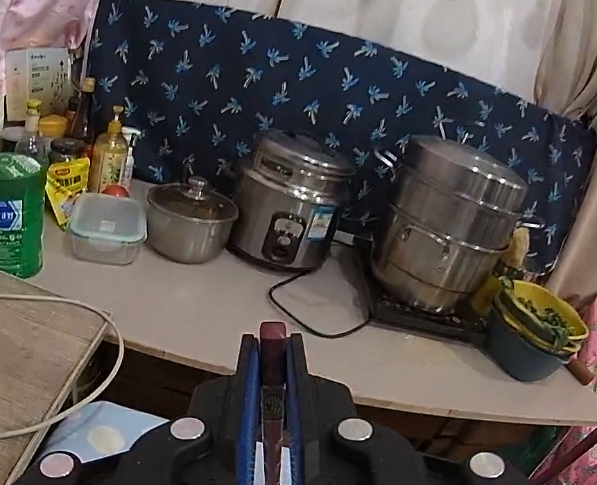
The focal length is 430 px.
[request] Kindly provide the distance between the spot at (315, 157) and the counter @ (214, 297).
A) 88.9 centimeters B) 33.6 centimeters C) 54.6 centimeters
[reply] B) 33.6 centimeters
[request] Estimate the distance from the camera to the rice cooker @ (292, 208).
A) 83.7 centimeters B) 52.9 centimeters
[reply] A) 83.7 centimeters
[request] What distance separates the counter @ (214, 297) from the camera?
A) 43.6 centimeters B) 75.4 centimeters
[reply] B) 75.4 centimeters
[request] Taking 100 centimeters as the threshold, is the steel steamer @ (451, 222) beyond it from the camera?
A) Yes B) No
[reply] B) No
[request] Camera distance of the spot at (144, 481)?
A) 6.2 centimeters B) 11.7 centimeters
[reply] A) 6.2 centimeters
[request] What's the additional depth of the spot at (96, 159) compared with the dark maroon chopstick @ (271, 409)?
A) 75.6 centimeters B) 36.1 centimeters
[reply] A) 75.6 centimeters
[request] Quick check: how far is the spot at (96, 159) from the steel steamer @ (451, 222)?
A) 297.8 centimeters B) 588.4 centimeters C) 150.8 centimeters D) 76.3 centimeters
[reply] D) 76.3 centimeters
